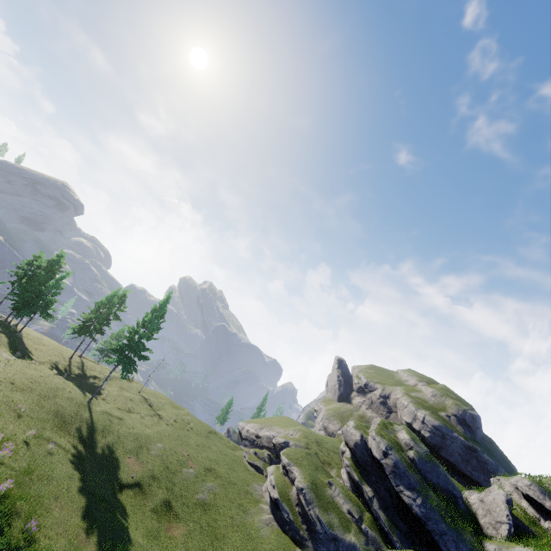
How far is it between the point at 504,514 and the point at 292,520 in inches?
837

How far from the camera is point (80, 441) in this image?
25938 mm

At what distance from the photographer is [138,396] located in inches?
1783

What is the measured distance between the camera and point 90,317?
148 ft

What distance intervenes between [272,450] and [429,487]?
26706mm

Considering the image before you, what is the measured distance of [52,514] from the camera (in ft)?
57.3

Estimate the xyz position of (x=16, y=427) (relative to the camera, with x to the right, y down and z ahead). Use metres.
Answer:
(-19.76, 11.61, 21.05)

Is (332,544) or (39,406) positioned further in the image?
(332,544)

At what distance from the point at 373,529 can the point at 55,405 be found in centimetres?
3517

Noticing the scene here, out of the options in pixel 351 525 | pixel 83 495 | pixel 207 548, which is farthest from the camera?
pixel 351 525

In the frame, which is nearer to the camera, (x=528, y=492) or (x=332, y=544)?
(x=332, y=544)

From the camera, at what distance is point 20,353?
113 feet

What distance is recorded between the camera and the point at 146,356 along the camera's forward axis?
1344 inches

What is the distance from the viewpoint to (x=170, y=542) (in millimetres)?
22859

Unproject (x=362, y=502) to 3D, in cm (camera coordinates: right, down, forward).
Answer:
(1021, 2676, 3250)

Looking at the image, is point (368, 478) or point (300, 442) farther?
point (300, 442)

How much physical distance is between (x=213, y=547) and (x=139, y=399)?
2618 cm

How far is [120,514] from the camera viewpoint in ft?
71.3

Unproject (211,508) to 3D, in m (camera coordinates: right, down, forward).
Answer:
(-6.62, 24.05, 28.45)

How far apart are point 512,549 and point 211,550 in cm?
2624

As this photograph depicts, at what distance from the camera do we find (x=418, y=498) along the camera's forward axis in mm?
28016

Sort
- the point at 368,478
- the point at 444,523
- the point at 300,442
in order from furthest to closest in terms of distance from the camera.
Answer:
the point at 300,442, the point at 368,478, the point at 444,523

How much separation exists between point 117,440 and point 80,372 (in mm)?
18918
